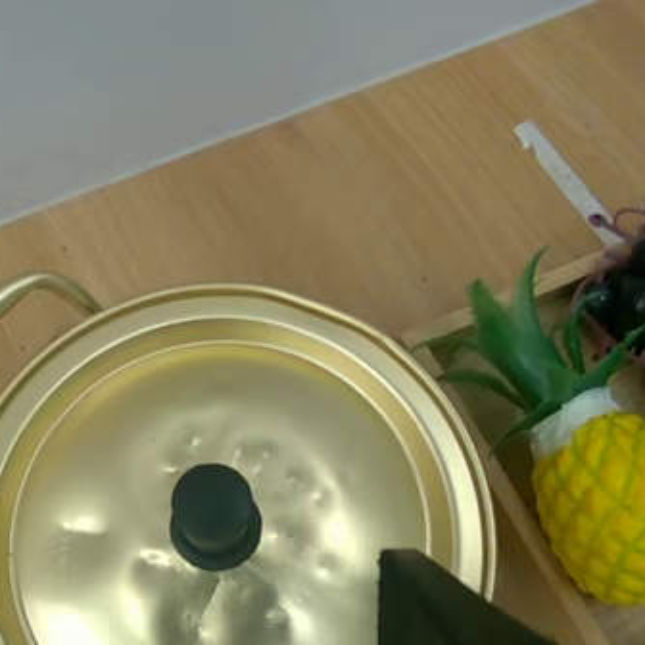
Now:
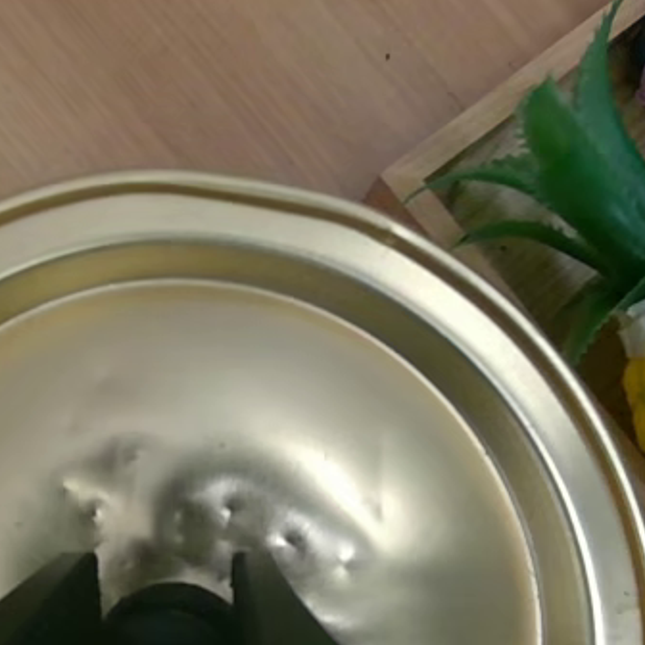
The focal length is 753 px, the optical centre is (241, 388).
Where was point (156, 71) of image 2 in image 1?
[280, 263]
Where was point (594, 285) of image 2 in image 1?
[522, 420]
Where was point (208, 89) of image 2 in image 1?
[308, 277]
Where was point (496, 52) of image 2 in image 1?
[493, 287]
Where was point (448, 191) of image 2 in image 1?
[443, 355]
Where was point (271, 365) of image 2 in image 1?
[303, 395]
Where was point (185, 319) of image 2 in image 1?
[263, 363]
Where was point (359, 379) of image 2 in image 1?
[350, 412]
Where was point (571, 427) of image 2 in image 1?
[462, 455]
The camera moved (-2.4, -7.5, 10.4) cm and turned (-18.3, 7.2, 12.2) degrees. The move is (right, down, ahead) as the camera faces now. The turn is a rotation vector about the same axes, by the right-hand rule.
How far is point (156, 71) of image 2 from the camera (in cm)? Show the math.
Match in image 1: (280, 263)
Lens distortion: small
With the camera's turn undone = (280, 263) rotated by (18.3, -7.2, -12.2) degrees = (126, -3)
Parallax in y = -3 − 71 = -74 px
Pixels from centre = -3 − 388 = -391 px
Depth = (focal length × move down − pixels from centre × move ahead) / parallax = (753 × (-7.5) − (-391) × 10.4) / (-74) = (-5647.5 − (-4066.4)) / (-74) = -1581.1 / (-74) = 21.4 cm
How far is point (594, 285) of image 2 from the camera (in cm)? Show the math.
Match in image 1: (522, 420)
Lens distortion: small
With the camera's turn undone = (522, 420) rotated by (18.3, -7.2, -12.2) degrees = (404, 127)
Parallax in x = 404 − 594 = -190 px
Pixels from centre = 404 − 241 = 163 px
Depth = (focal length × move right − pixels from centre × move ahead) / parallax = (753 × (-2.4) − 163 × 10.4) / (-190) = (-1807.2 − 1695.2) / (-190) = -3502.4 / (-190) = 18.4 cm
